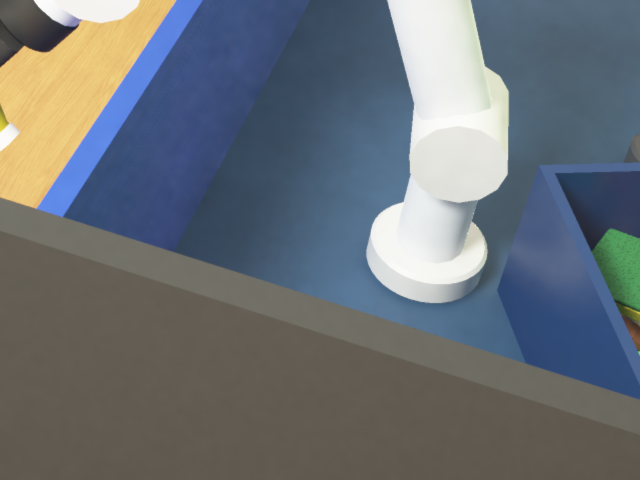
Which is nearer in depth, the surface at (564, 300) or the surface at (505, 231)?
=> The surface at (564, 300)
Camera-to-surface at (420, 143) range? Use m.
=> 1.33 meters
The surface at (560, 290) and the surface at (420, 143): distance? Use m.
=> 0.19 meters
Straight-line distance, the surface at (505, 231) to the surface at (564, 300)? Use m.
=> 0.24 meters
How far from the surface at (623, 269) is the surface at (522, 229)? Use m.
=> 0.11 meters
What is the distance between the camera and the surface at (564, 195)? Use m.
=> 1.35 meters
